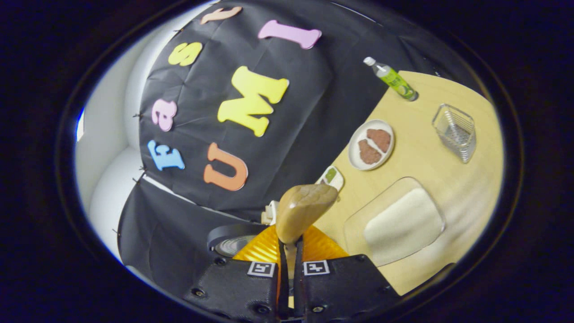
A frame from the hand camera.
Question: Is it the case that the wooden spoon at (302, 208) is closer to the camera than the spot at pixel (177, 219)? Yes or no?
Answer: Yes.

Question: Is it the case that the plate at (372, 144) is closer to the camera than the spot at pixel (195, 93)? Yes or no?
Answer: Yes.

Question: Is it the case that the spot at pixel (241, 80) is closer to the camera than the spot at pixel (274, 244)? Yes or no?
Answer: No.

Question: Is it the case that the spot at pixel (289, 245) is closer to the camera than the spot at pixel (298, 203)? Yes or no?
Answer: No.

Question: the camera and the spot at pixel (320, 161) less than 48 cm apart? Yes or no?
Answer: No.

